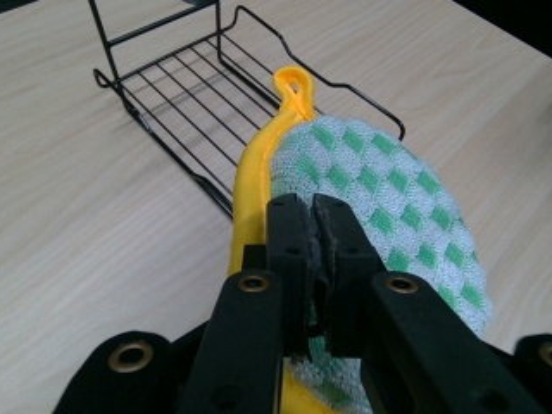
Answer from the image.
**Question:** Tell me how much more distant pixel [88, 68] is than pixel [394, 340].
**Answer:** around 11.2 inches

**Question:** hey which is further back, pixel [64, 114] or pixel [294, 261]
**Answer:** pixel [64, 114]

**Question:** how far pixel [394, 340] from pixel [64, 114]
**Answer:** around 13.4 inches

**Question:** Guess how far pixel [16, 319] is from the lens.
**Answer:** around 9.1 inches

